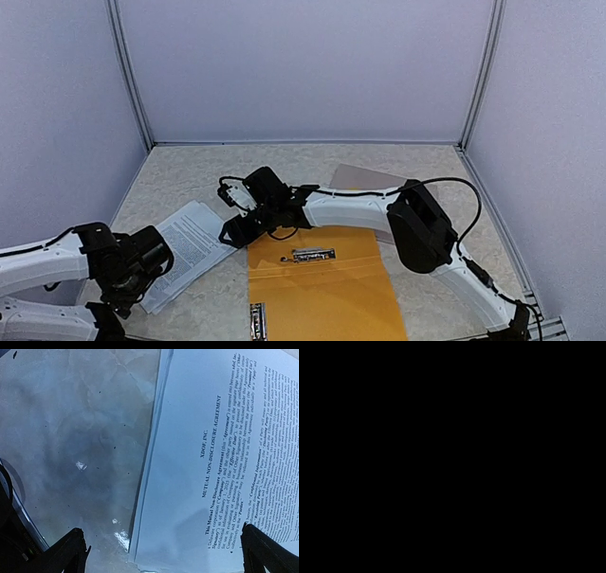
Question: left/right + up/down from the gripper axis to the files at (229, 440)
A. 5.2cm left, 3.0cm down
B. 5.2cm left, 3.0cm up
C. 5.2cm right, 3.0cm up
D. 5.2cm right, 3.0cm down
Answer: C

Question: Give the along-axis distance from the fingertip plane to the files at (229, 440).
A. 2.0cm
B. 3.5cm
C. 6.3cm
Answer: C

